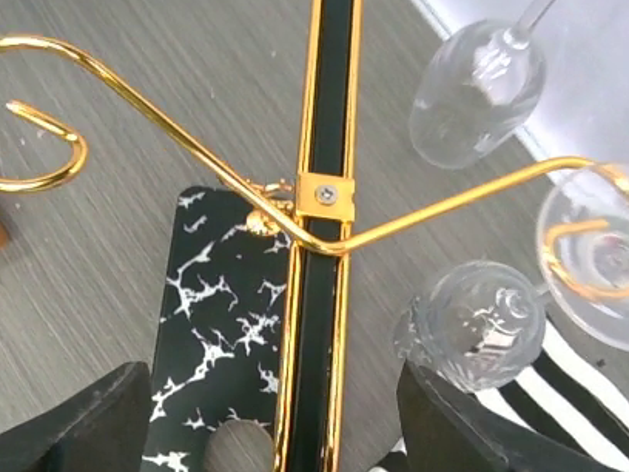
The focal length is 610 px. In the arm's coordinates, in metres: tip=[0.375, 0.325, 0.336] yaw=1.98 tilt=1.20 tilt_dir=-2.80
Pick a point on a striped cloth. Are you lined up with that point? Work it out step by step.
Striped cloth: pixel (561, 400)
Spot straight below the gripper: (204, 460)
Offset right in the image ≈ 0.286 m
Offset up in the image ≈ 0.051 m
Image right, in the arm's axes = (cos(yaw), sin(yaw)) = (cos(1.98), sin(1.98)) = (-0.398, 0.917)
Image up, in the arm's axes = (-sin(yaw), cos(yaw)) = (-0.917, -0.398)
Move = offset right × image right + offset up × image up = 0.286 × (-0.398, 0.917) + 0.051 × (-0.917, -0.398) = (-0.161, 0.242) m
Target = tip + move = (0.375, 0.325) + (-0.161, 0.242) = (0.214, 0.567) m
Length of the move = √((-0.161)² + 0.242²) = 0.291 m
Lined up (within 0.02 m)? 0.291 ≥ 0.02, so no
